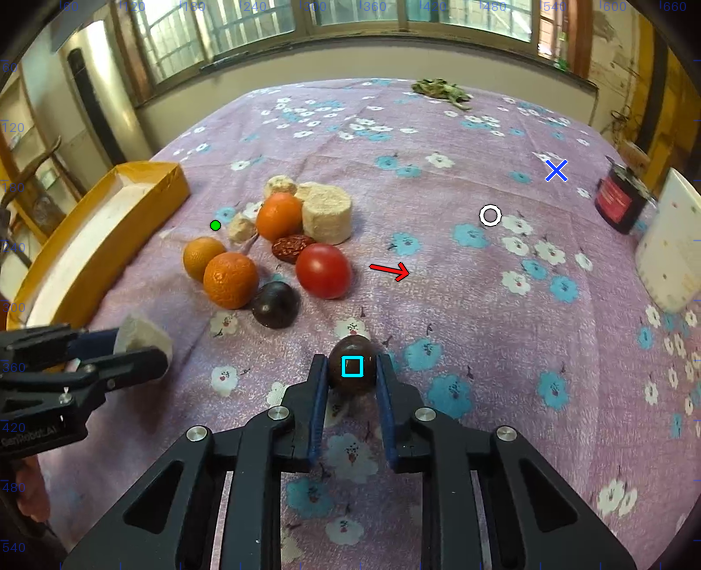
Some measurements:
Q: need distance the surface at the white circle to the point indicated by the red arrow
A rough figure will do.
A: approx. 93 mm
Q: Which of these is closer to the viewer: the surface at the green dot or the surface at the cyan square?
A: the surface at the cyan square
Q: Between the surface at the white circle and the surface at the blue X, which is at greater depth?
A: the surface at the blue X
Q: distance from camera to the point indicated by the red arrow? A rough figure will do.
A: approx. 160 mm
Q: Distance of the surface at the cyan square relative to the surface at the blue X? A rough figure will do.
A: approx. 319 mm
